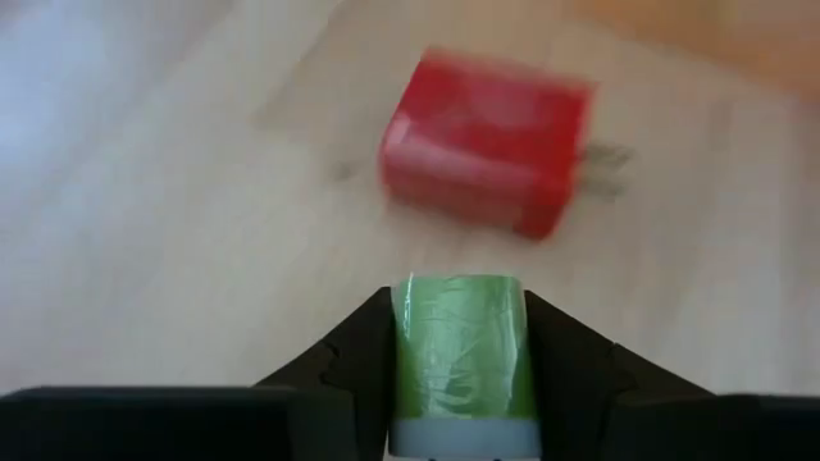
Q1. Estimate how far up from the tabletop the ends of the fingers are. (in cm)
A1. Approx. 1.6cm

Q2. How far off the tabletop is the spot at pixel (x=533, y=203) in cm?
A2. Approx. 2.0cm

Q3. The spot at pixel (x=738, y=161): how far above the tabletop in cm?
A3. Approx. 0.0cm

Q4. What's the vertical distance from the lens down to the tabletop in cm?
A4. Approx. 12.3cm

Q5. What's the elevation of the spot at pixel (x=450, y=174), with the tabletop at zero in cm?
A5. Approx. 2.5cm

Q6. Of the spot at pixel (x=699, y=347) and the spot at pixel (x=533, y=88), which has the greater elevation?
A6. The spot at pixel (x=533, y=88)

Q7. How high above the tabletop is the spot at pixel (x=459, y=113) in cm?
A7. Approx. 2.8cm

